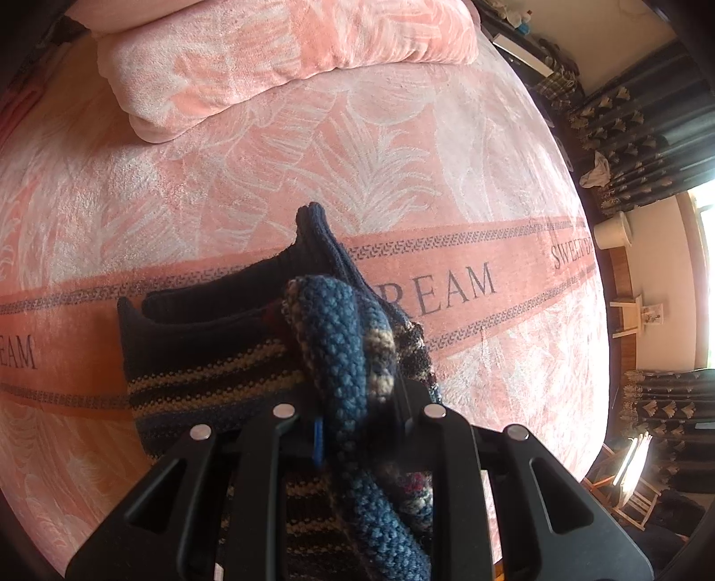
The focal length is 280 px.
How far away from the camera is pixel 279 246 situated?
0.250m

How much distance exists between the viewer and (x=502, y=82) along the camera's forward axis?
17.72 inches

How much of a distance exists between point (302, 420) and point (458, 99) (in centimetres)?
51.2

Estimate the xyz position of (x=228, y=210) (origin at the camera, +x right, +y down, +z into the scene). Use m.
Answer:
(-0.127, -0.081, 0.237)

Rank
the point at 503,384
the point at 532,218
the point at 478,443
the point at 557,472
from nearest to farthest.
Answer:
the point at 557,472
the point at 478,443
the point at 503,384
the point at 532,218

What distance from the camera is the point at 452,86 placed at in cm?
37.1

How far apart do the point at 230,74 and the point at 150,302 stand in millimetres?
227

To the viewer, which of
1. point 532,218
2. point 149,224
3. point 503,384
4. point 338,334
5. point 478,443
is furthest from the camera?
point 532,218

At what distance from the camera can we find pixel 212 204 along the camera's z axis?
0.232 metres

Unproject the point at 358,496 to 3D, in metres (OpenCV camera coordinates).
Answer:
(0.000, 0.064, 0.069)

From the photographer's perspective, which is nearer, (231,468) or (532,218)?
(231,468)

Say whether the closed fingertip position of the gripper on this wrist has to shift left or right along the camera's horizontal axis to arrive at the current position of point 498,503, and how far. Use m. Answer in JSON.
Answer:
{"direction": "right", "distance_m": 0.039}

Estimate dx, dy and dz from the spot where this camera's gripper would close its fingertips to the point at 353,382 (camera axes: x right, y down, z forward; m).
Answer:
(-0.001, -0.006, -0.046)

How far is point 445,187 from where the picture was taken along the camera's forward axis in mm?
320

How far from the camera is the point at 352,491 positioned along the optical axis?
0.229ft

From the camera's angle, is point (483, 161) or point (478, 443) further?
point (483, 161)

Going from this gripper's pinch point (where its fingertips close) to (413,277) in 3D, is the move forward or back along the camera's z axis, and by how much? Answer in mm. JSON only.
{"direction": "forward", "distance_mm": 157}

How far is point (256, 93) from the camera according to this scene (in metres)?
0.235

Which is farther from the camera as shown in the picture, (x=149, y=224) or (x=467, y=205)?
(x=467, y=205)

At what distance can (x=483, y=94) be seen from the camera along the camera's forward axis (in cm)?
40.0

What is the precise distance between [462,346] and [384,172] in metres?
0.220

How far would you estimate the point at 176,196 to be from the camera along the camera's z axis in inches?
8.62

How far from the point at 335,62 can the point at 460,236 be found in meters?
0.269

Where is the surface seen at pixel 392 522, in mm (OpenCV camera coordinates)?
(11, 77, 67)

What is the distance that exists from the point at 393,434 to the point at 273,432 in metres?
0.037

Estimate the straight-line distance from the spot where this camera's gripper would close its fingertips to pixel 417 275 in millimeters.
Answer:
179

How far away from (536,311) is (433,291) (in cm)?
20.0
